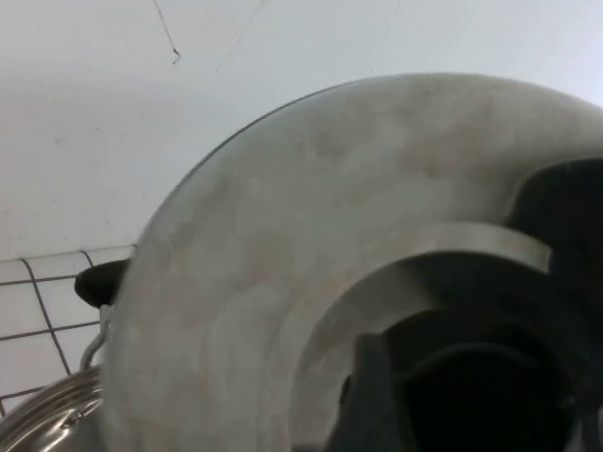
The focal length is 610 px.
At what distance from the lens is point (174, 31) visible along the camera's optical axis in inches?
14.87

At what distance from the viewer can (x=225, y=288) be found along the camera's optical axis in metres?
0.158

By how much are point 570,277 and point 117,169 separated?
0.367 metres

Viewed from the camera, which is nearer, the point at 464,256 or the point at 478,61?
the point at 464,256

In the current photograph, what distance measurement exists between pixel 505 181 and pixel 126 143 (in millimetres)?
327

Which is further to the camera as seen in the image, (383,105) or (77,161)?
(77,161)

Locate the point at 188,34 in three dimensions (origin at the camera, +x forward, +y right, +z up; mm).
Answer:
(386, -70, 120)

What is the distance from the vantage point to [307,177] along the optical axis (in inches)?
6.73

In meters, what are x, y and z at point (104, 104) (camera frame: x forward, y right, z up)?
(0.400, -0.128, 0.079)

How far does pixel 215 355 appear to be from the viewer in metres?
0.152

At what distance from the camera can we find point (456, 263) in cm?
16.8

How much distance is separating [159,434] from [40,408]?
0.510 feet

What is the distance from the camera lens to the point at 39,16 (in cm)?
32.3

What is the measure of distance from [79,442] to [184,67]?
0.787 feet

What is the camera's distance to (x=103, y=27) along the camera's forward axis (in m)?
0.350

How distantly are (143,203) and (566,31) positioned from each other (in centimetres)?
47.5

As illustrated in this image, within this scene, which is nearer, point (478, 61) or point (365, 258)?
point (365, 258)

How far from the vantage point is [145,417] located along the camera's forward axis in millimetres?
145

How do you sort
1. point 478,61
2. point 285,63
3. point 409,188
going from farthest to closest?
point 478,61, point 285,63, point 409,188

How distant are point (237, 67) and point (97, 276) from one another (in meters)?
0.208

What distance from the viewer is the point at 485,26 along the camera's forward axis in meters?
0.570

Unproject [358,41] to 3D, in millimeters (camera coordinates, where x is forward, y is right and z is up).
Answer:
(483, 44, 145)

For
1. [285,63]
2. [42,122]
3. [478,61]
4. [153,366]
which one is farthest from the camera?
[478,61]
